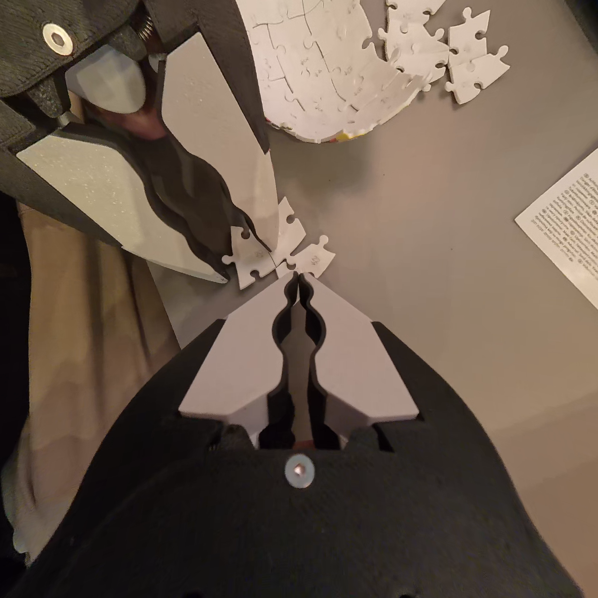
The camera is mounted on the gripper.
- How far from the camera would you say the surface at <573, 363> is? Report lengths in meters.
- 0.152 meters
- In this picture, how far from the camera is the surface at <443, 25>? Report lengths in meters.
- 0.170 meters
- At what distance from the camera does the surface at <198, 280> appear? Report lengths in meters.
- 0.157 meters
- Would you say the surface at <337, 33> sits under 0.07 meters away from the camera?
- nope
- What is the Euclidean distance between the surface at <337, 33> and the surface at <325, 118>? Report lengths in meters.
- 0.054 meters
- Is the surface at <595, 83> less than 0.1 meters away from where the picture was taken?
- nope
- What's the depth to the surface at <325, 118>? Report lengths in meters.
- 0.157 meters
